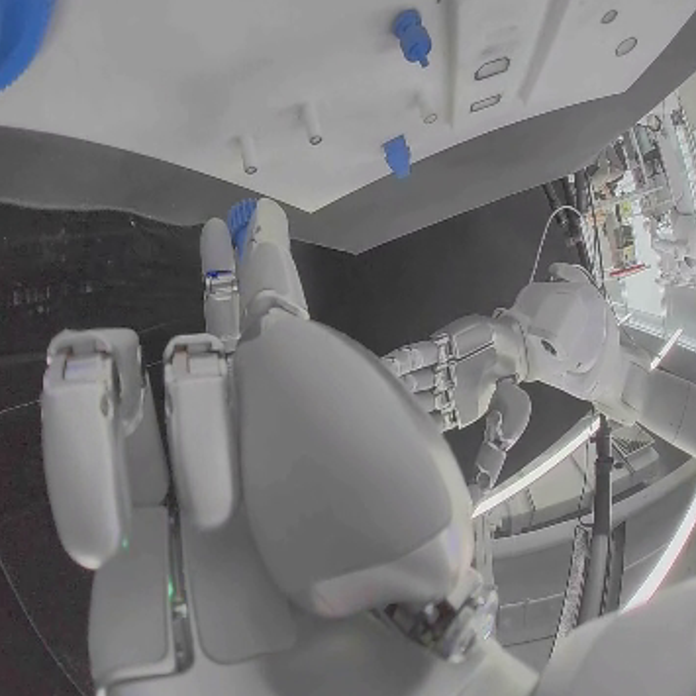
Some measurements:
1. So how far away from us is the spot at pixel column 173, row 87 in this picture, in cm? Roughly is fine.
8cm
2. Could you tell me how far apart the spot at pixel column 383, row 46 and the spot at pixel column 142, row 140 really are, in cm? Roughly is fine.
14cm
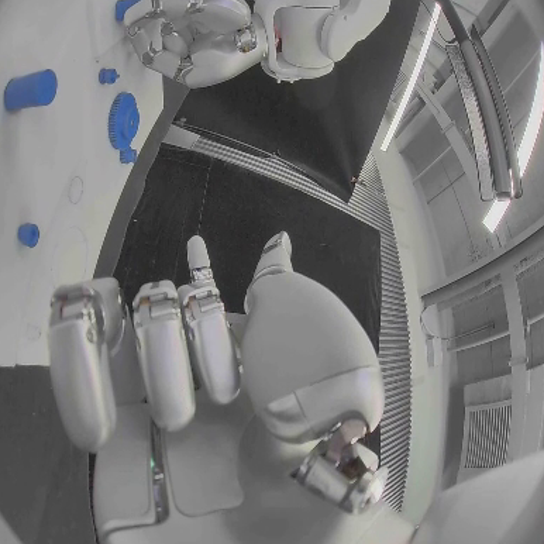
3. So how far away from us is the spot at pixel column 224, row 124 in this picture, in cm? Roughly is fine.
90cm
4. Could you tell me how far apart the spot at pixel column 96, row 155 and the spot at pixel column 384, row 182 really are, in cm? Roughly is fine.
229cm
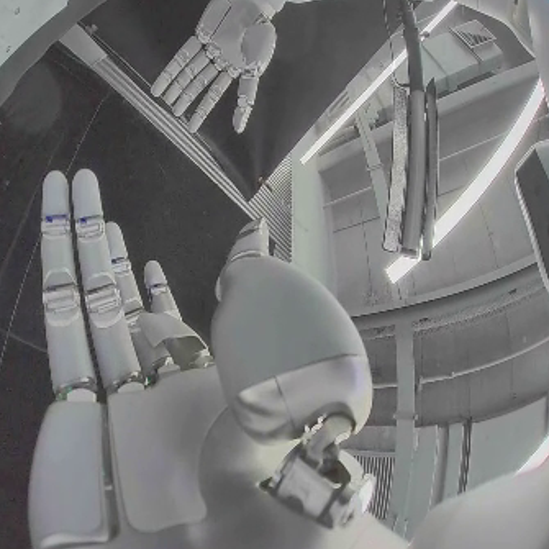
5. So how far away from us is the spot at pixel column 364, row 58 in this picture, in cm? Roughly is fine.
99cm
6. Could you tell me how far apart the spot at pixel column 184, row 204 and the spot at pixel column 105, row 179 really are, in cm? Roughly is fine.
36cm
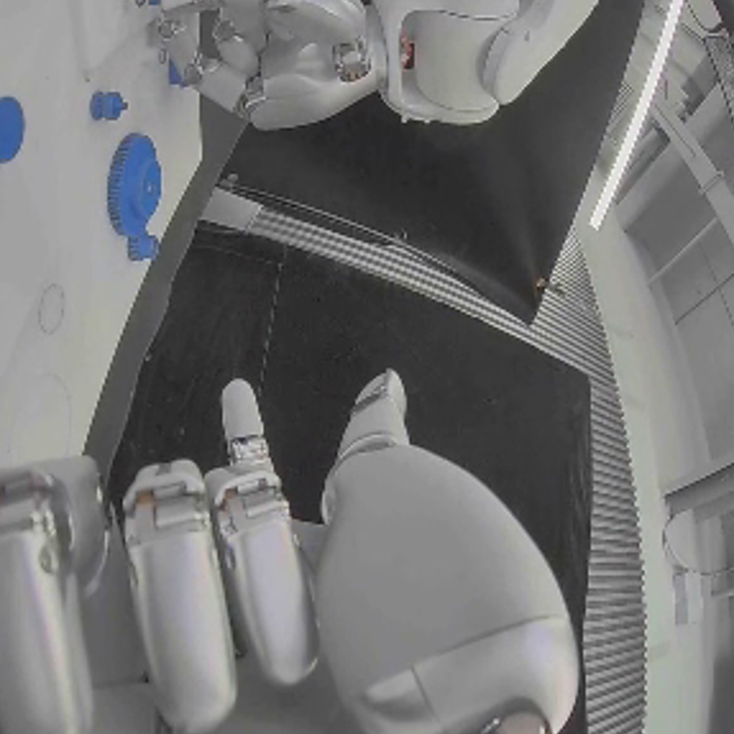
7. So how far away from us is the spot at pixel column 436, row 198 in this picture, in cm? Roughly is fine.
109cm
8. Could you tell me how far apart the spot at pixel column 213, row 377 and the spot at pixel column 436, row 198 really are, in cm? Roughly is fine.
82cm
